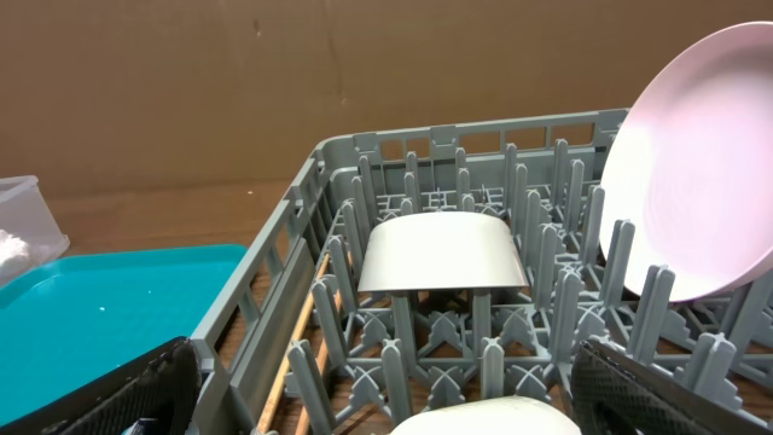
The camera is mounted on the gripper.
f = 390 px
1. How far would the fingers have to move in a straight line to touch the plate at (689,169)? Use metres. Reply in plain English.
The plate at (689,169) sits 0.312 m from the gripper's fingertips.
